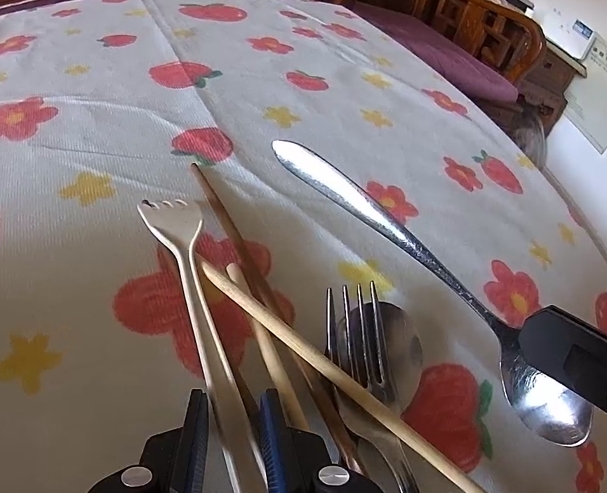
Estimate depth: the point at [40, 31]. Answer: 0.295 metres
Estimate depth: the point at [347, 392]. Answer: 0.133 metres
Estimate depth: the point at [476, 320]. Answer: 0.188 metres
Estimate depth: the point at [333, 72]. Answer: 0.335 metres
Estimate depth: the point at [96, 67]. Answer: 0.253 metres
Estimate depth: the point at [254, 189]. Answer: 0.199 metres
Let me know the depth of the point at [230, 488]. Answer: 0.107 metres
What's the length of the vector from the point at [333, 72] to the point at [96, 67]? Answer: 0.203 metres
